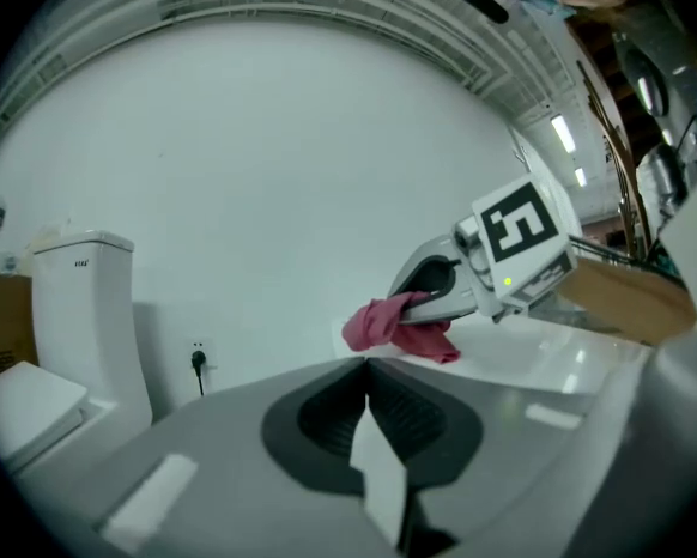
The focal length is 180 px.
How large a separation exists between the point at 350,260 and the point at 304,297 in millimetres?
181

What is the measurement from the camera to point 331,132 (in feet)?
1.93

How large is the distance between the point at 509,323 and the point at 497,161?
1.45 metres

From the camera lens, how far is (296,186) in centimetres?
53.4

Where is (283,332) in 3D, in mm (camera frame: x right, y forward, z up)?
(-185, 493, -152)

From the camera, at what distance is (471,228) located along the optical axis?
13.9 cm

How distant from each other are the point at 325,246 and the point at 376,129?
2.001 ft

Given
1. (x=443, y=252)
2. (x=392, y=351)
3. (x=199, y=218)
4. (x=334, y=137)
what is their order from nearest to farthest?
(x=443, y=252) < (x=392, y=351) < (x=199, y=218) < (x=334, y=137)

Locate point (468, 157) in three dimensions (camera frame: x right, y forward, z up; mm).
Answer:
(727, 822, 740)

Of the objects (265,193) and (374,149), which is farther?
(374,149)

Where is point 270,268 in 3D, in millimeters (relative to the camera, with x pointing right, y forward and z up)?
(-224, 496, 27)

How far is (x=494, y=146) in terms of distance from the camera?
38.29 inches

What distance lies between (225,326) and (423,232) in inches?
29.27

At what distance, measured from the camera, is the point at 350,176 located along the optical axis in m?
0.59

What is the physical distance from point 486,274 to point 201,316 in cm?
61.4

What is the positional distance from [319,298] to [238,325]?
239 millimetres

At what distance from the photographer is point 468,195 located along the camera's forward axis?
30.67 inches

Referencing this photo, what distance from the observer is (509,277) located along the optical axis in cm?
10.0

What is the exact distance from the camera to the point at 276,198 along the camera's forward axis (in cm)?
51.4

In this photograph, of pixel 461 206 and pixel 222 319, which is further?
pixel 461 206

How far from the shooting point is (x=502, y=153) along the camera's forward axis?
1.00 metres

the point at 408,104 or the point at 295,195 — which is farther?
the point at 408,104

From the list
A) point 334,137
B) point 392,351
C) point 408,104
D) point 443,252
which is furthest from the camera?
point 408,104
